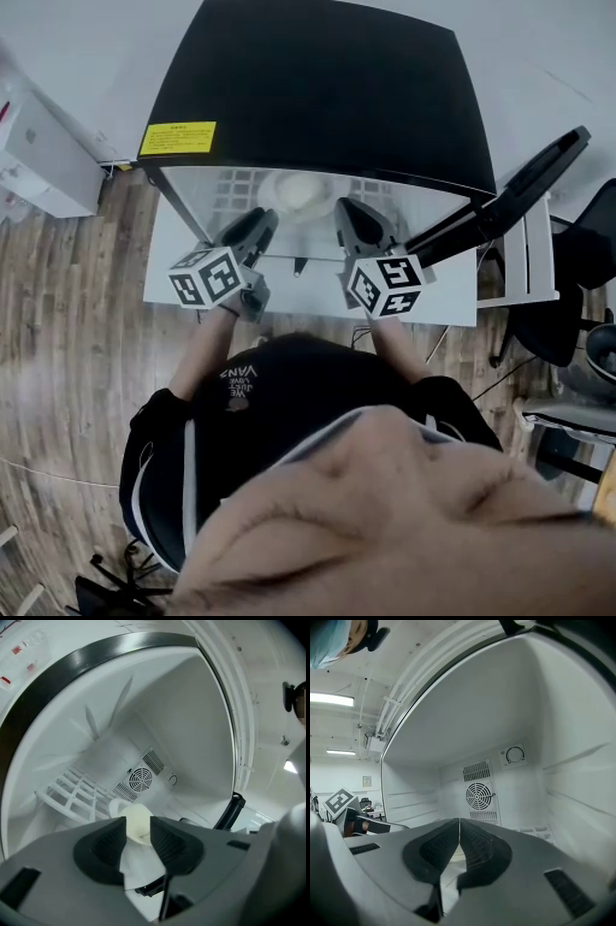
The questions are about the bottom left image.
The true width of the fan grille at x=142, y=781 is 3 inches.
